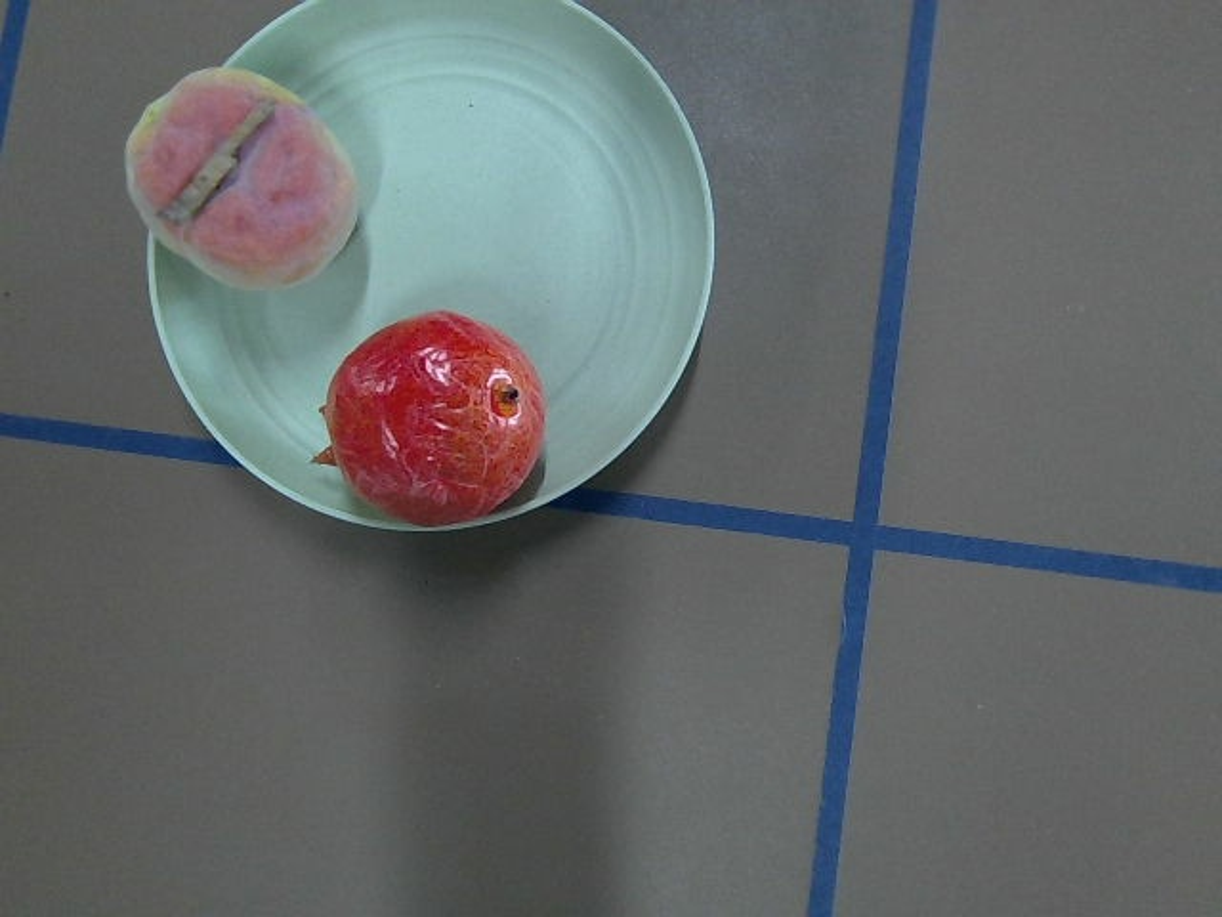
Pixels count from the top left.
A grasp on the red fruit located at 434,405 requires a jaw opening of about 8 cm.
